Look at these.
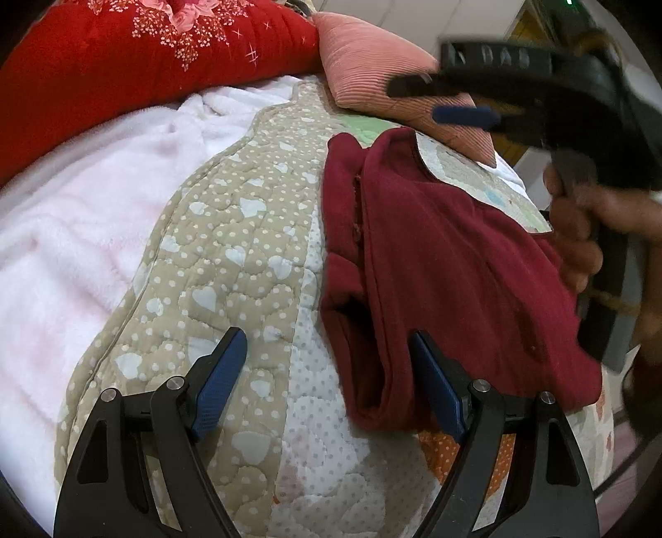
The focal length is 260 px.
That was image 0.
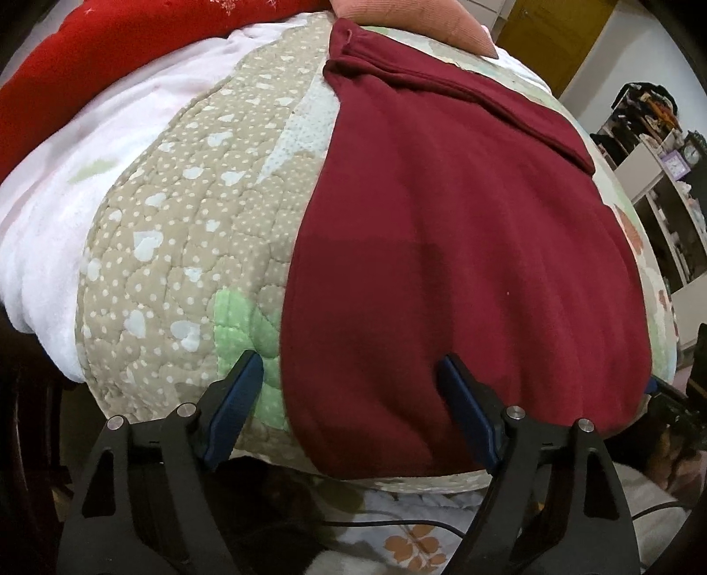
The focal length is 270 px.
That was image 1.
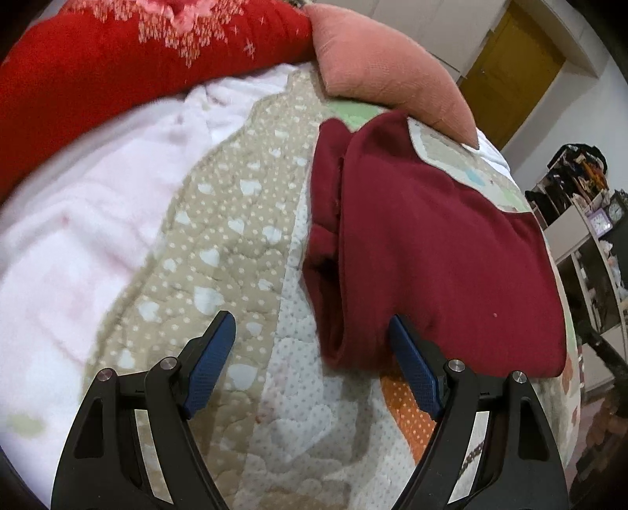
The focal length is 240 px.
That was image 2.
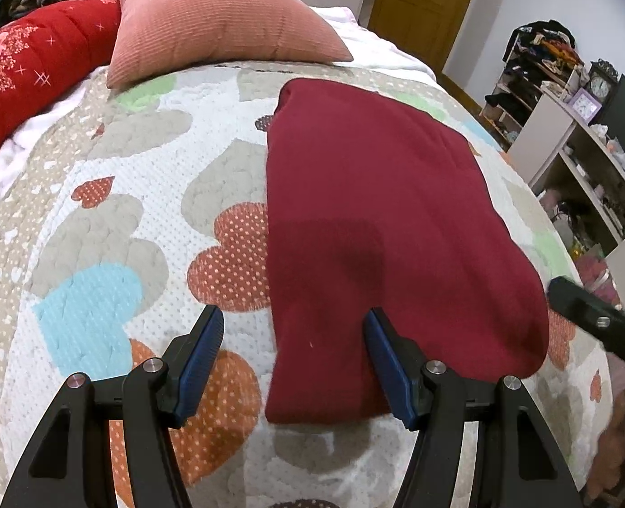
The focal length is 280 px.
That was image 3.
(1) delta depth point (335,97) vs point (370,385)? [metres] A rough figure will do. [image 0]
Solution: about 0.18 meters
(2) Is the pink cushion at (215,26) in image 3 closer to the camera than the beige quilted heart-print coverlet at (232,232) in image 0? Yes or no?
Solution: no
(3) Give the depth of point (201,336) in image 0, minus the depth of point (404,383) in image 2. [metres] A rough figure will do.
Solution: -0.03 meters
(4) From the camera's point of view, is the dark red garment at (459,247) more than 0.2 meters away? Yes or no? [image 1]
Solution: no
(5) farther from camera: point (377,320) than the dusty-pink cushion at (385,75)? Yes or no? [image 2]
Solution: no
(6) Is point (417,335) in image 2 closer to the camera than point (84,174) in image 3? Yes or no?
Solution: yes
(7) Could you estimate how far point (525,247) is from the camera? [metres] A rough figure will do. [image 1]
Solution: about 0.14 meters
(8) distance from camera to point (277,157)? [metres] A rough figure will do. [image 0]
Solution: about 0.20 meters
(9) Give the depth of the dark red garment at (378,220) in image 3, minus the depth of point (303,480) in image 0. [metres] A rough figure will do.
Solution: 0.07 meters
